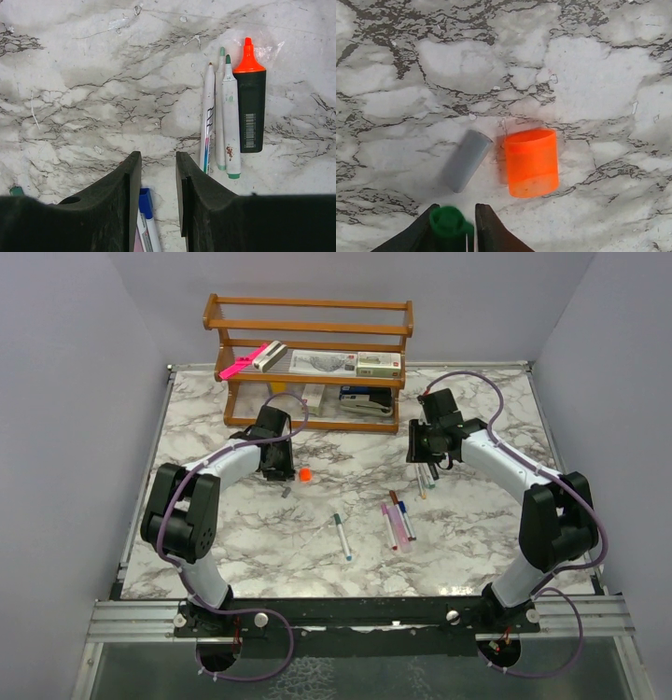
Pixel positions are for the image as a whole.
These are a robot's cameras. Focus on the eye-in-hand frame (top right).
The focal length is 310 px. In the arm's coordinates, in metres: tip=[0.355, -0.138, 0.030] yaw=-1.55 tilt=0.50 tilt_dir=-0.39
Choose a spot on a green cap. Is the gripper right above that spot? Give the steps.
Green cap: pixel (452, 232)
Where the gripper would land: (457, 210)
Error right in the picture ≈ -0.007 m
Error up in the picture ≈ 0.004 m
Picture right, in the arm's axes = (cos(yaw), sin(yaw)) = (cos(-1.55), sin(-1.55)) = (0.021, -1.000)
Picture up, in the arm's axes = (-sin(yaw), cos(yaw)) = (1.000, 0.021)
Move = error right × picture right + error up × picture up = -0.007 × (0.021, -1.000) + 0.004 × (1.000, 0.021) = (0.004, 0.007) m
New position = tip + move = (0.355, -0.138) + (0.004, 0.007) = (0.359, -0.131) m
Distance to move = √(0.004² + 0.007²) = 0.008 m
Lined up (within 0.02 m)? 0.008 < 0.02, so yes
